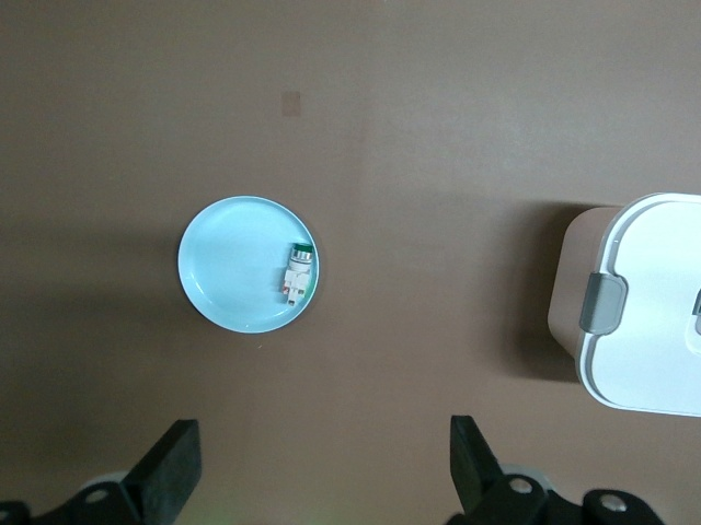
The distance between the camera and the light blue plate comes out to 567 millimeters.
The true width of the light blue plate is 185 millimeters.
